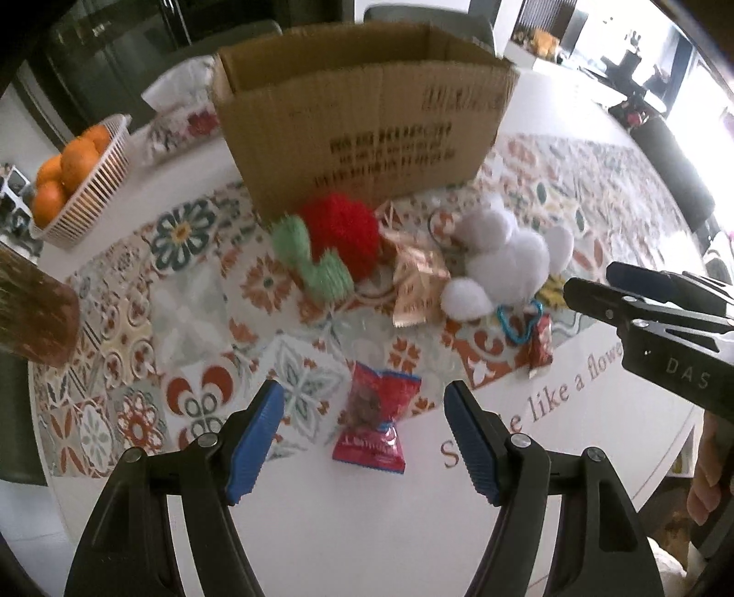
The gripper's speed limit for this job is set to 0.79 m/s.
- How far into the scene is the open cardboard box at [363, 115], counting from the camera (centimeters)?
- 15.5 cm
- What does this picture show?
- A gripper reaches over a table with a patterned cover that holds a cardboard box, soft toys, small packets and a basket of orange fruit.
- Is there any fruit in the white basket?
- Yes, there are orange fruits in the white basket.
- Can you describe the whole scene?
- A table with a colourful tile-patterned cover has an open cardboard box near its far side, with a red and green fuzzy item, a white plush toy and some small packets in front of it. A basket of orange fruit sits on the left, and dark gripper fingers reach in from the bottom. Part of another dark gripper and a person's fingers show on the right.
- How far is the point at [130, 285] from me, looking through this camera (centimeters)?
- 24.3 cm
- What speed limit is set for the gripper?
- 0.79 m/s
